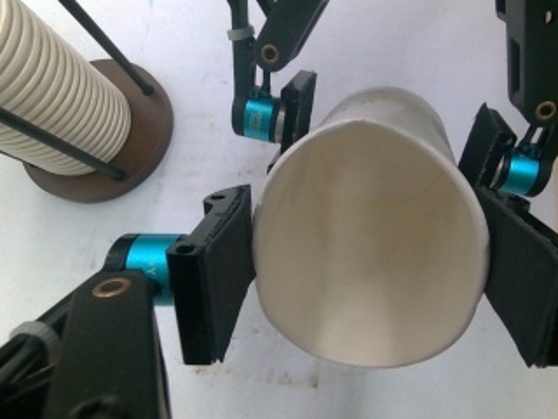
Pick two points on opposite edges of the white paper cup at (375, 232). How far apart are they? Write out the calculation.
True size ~ 5.7 cm
Endpoints: (257, 287), (472, 189)
Apparent size = sqrt((472 - 257)**2 + (287 - 189)**2) = 236 px
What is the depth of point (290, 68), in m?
0.277
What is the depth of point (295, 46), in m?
0.105
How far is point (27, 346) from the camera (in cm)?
6.3
